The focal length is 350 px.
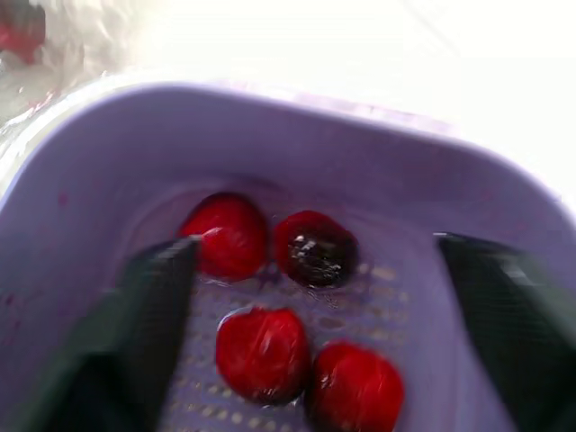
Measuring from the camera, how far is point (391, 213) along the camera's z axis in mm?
140

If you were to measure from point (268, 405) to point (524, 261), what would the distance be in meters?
0.09

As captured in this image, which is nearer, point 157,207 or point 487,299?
point 487,299

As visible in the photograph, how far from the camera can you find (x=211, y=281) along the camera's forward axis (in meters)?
0.14

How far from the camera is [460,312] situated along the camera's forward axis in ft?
0.29

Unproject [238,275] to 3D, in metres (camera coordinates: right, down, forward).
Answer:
(-0.019, 0.022, 0.133)

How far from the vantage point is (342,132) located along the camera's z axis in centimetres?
9.5

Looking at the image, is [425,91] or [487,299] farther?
[425,91]

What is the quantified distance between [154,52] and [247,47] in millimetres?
48

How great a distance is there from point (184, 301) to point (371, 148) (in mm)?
64

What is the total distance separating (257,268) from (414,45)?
14.3 cm

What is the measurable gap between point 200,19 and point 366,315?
0.572 ft

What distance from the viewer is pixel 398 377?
121 millimetres

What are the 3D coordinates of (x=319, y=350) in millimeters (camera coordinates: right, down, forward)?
(11, 50, 132)

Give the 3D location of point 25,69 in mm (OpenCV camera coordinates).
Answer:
(-134, -75, 177)

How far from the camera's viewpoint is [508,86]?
17.4 centimetres

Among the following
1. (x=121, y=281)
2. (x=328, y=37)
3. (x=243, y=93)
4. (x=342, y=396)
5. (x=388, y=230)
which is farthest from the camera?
(x=328, y=37)

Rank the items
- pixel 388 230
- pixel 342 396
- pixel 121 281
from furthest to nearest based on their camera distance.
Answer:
pixel 388 230, pixel 342 396, pixel 121 281

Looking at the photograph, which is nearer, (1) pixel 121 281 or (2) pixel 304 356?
(1) pixel 121 281

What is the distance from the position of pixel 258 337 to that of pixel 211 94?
7.8 cm

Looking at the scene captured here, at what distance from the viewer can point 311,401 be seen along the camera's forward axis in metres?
0.12

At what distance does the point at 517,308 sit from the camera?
0.215 feet

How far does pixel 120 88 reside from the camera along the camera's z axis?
9.1 cm
